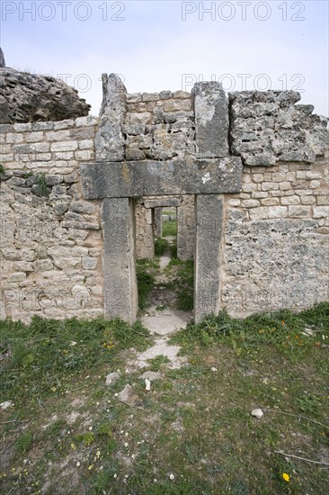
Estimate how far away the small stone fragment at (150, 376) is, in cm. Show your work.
Endpoints: (140, 375), (160, 378)
True size ≈ 23.4 cm
Apparent size = √((160 - 140)² + (378 - 375)²) = 20 px
Focal length ≈ 250 px
Depth = focal length · true size / apparent size = 250 · 23.4 / 20 = 292.5 cm
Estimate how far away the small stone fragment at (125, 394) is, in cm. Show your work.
Endpoints: (131, 387), (119, 400)
True size ≈ 19.1 cm
Apparent size = √((131 - 119)² + (400 - 387)²) = 18 px
Depth = focal length · true size / apparent size = 250 · 19.1 / 18 = 265.3 cm
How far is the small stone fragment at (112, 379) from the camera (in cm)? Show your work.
Endpoints: (117, 371), (105, 385)
True size ≈ 21.3 cm
Apparent size = √((117 - 105)² + (385 - 371)²) = 18 px
Depth = focal length · true size / apparent size = 250 · 21.3 / 18 = 295.8 cm
